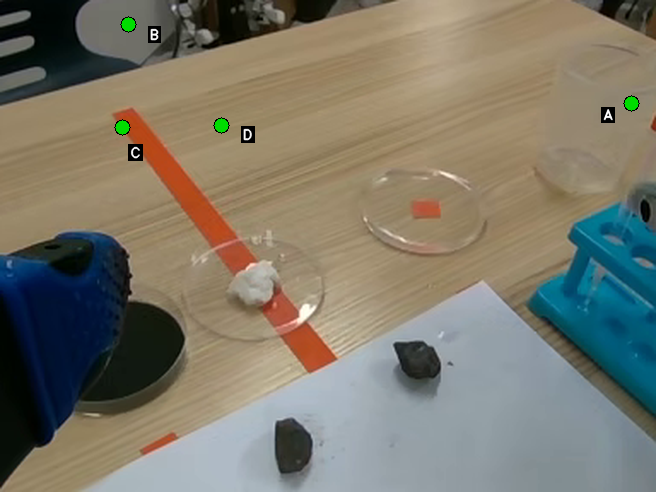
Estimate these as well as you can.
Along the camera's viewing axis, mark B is 186.5 cm out.
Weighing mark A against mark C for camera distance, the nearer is mark A.
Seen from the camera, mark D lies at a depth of 56.2 cm.
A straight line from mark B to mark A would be 167.8 cm long.
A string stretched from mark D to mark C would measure 8.1 cm.
